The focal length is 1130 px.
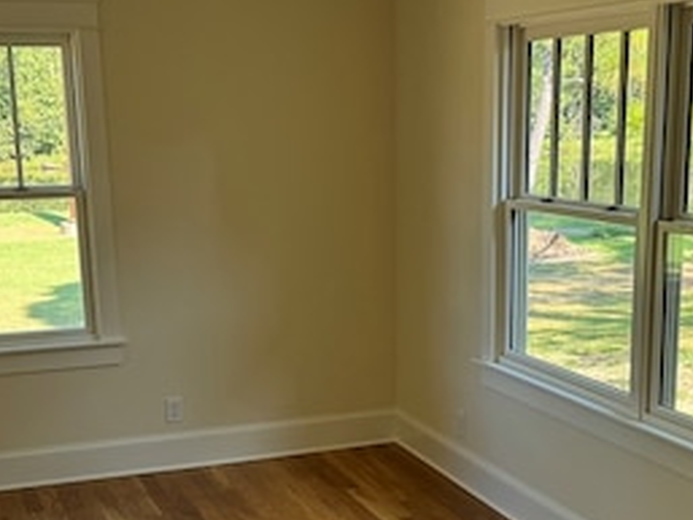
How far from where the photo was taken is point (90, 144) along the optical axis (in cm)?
511

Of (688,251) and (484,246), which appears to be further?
(484,246)

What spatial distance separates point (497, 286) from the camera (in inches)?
186

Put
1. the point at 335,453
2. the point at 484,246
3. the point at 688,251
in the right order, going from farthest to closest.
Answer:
the point at 335,453 → the point at 484,246 → the point at 688,251

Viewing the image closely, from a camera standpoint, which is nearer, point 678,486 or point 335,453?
point 678,486

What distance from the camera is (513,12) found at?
4.43 meters

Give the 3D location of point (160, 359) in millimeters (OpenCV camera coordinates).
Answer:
(-889, 484, 5377)

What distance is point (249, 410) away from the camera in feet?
18.3

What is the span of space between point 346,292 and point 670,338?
2200mm

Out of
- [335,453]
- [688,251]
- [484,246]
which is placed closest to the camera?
[688,251]

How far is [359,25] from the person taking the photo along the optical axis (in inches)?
218

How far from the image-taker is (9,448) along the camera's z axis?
204 inches

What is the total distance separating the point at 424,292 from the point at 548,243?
42.1 inches

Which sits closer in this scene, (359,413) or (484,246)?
(484,246)

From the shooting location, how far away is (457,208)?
198 inches

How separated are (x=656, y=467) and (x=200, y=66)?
9.14 feet

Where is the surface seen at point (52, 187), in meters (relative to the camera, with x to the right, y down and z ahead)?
(-1.32, -0.32, 5.12)

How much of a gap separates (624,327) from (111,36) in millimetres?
2611

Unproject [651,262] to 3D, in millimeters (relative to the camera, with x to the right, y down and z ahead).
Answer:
(1012, 14, 3747)

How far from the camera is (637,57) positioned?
12.7ft

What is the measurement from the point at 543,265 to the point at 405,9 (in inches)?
62.2

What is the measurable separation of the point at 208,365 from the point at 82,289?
2.31 feet

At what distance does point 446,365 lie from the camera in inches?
207
